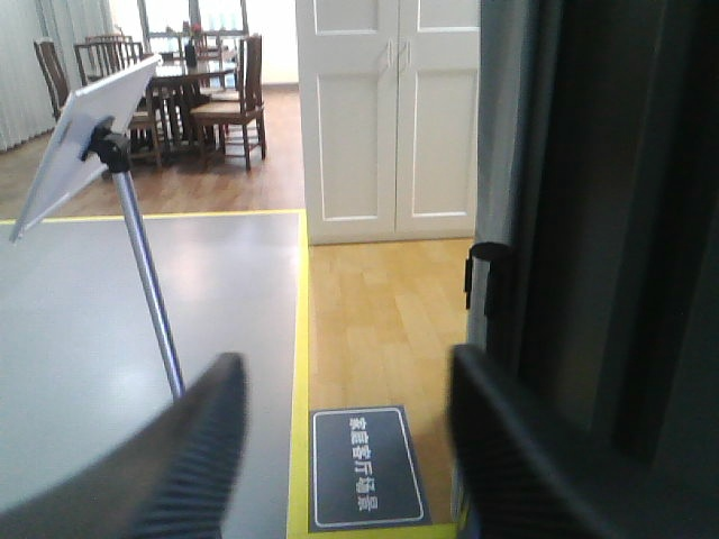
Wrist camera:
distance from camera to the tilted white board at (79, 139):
0.72 m
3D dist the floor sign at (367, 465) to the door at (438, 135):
1.75 m
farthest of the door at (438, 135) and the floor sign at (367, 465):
The door
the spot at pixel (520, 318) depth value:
0.88 m
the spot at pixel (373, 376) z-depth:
1.93 m
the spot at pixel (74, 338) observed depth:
2.21 m
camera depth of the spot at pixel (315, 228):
2.98 m
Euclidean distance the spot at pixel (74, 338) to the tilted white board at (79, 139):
1.73 m
